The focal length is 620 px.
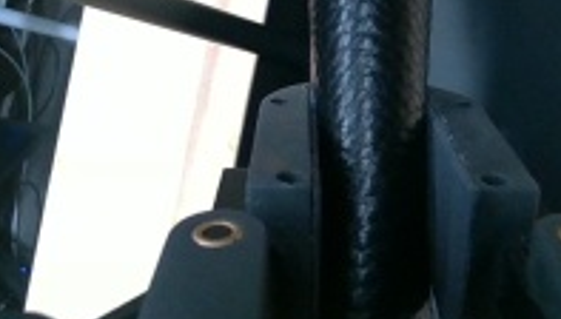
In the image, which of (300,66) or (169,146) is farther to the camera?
(169,146)

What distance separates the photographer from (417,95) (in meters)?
0.096

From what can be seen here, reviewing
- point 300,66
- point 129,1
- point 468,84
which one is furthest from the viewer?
point 300,66

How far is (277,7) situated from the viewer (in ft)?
0.799

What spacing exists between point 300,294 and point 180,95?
0.869 ft

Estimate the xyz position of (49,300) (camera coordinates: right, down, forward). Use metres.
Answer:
(-0.150, 0.091, 0.418)

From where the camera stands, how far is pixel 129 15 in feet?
0.640

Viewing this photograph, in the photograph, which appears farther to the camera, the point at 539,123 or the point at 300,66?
the point at 300,66

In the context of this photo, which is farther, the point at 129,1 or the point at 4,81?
the point at 4,81

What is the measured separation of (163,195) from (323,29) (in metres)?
0.254

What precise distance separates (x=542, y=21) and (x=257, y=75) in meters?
0.109

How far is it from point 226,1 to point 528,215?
0.261 meters

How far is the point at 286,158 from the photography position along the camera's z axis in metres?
0.086

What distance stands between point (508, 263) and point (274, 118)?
4.1cm

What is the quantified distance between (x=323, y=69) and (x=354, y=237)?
0.027m

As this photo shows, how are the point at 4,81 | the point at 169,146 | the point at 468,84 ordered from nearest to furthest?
the point at 468,84, the point at 169,146, the point at 4,81

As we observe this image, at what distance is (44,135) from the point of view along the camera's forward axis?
152.4cm

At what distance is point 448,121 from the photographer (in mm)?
92

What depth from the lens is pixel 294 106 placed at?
10.4cm

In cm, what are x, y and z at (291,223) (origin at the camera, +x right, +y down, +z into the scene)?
(0.2, 0.8, 8.0)

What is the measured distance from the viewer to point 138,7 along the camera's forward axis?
0.638ft

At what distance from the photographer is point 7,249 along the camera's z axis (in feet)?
5.445

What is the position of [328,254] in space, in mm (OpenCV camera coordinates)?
(7, 14, 94)
